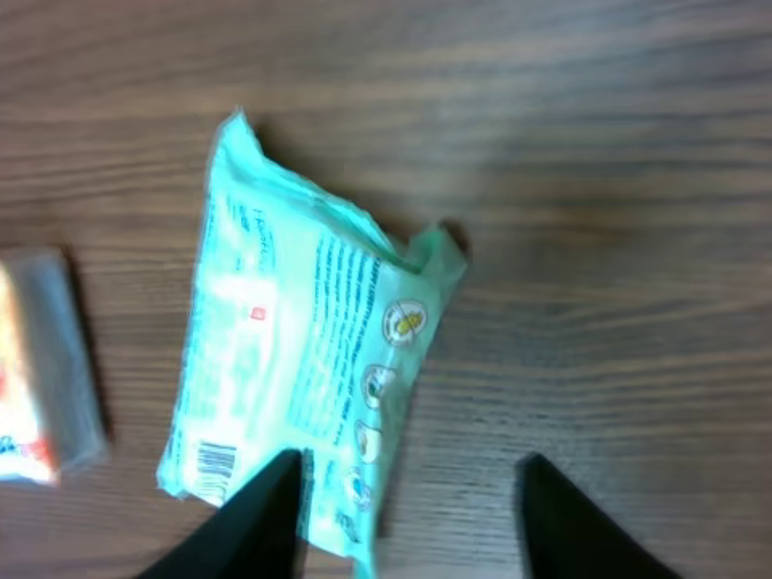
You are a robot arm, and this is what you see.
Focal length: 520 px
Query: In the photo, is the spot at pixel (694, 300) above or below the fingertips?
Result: In the photo, the spot at pixel (694, 300) is above the fingertips.
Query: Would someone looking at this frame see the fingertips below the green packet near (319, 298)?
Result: Yes.
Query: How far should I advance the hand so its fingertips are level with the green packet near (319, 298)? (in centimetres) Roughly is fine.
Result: 5 centimetres.
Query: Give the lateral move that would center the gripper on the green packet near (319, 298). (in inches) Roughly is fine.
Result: Left 1 inch.
